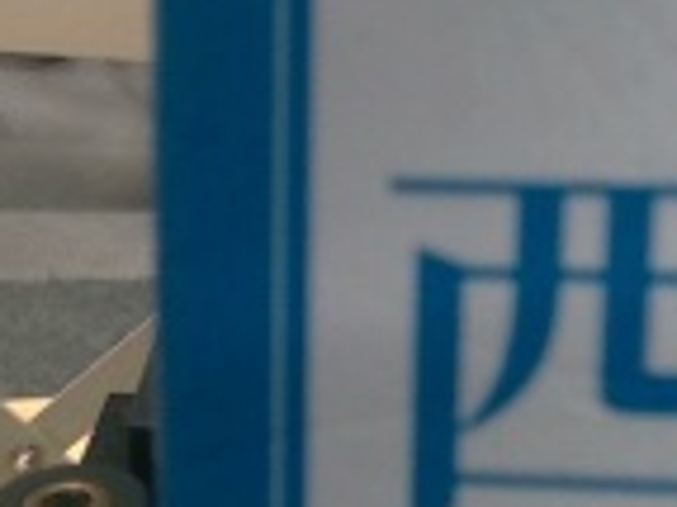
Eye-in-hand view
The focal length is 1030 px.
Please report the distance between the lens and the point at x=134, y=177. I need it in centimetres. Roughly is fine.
approx. 184 centimetres
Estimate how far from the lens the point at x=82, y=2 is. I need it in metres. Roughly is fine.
approx. 1.41 metres
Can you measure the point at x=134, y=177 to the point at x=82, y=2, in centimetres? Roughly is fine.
approx. 49 centimetres
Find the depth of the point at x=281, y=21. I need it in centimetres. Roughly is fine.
approx. 5 centimetres
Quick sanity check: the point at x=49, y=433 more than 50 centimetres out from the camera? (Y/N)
N
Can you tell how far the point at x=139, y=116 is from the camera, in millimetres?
approx. 2064 millimetres
